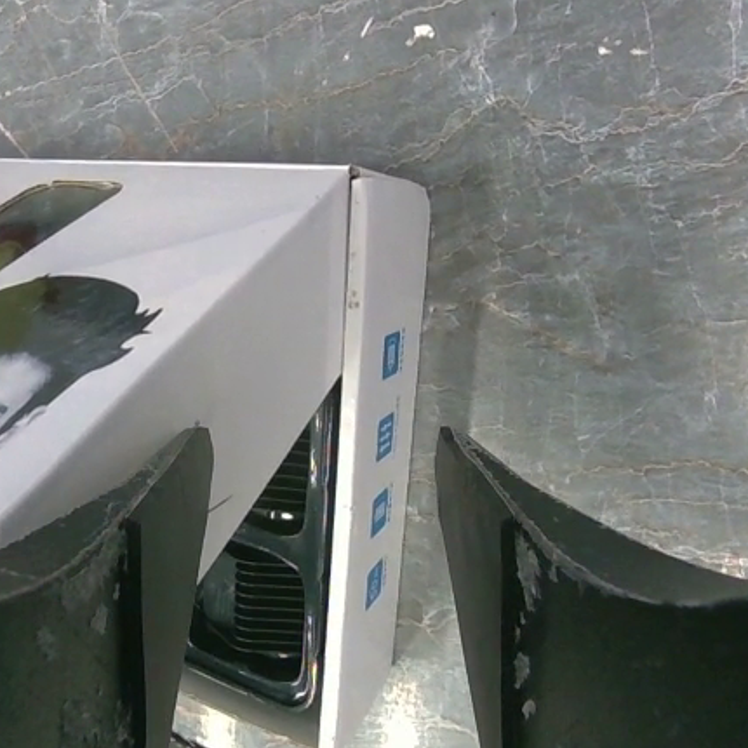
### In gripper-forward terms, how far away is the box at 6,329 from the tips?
24 mm

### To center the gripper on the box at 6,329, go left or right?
left

